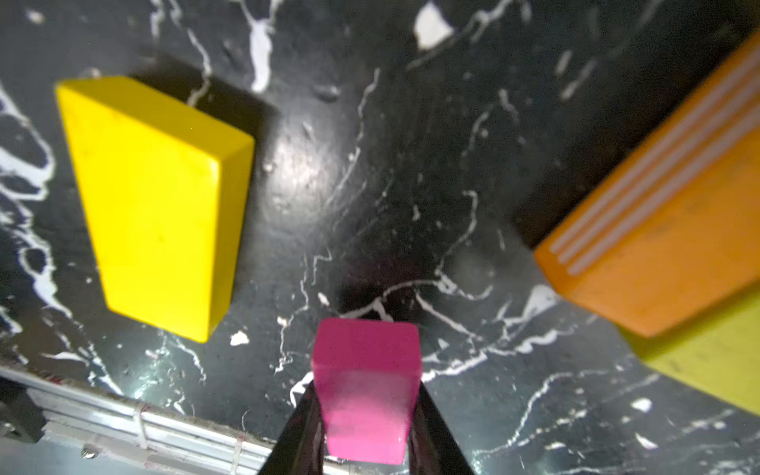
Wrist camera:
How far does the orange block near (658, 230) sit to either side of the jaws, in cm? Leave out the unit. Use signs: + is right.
5.2
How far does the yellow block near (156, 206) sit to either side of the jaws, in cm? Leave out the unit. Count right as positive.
-4.6
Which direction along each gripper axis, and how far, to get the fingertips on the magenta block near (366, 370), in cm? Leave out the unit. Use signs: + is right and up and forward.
(-0.1, 2.9, -1.5)
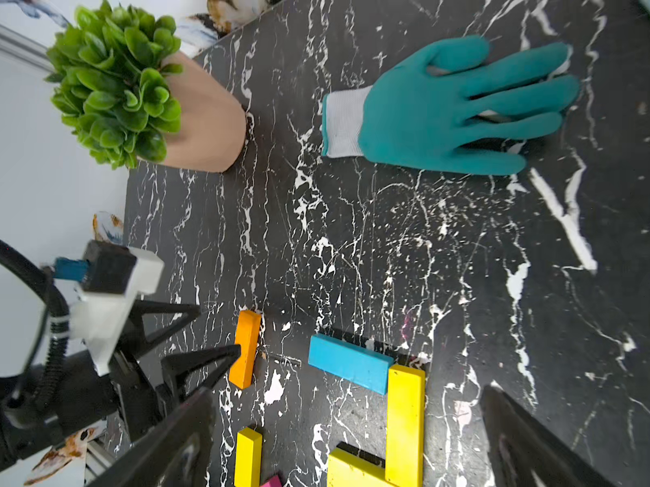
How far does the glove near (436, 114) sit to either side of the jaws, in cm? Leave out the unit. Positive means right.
7.2
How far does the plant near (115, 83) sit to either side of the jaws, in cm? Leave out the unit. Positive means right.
-21.9
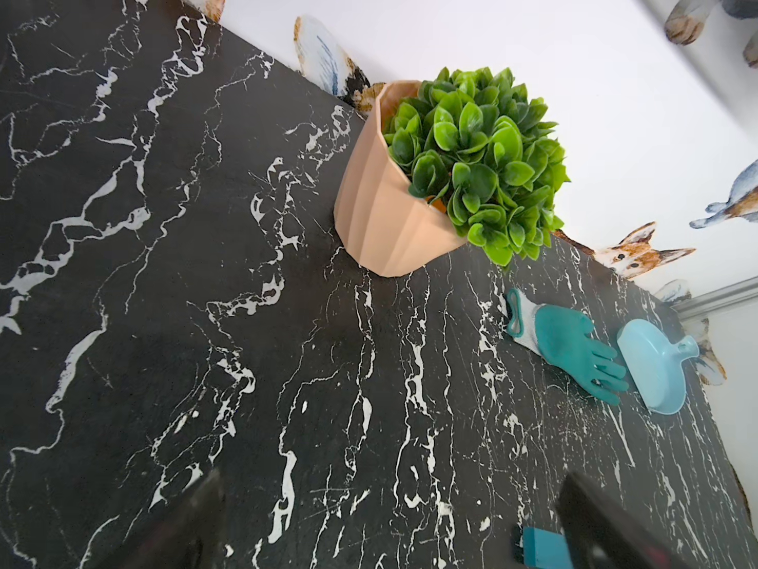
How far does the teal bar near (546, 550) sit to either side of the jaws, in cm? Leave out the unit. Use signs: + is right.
13.9
